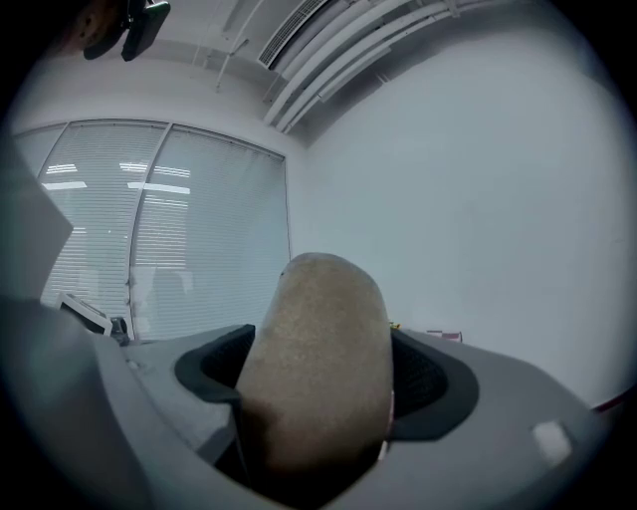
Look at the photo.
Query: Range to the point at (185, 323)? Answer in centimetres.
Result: 65 cm.
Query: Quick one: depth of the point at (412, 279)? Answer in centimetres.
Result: 76 cm.
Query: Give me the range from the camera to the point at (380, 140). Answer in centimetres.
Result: 89 cm.
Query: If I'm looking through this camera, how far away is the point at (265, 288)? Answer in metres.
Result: 1.02 m.
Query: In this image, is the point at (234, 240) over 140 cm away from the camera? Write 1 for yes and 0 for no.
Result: 0
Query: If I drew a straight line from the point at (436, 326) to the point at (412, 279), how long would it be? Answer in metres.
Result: 0.29 m.
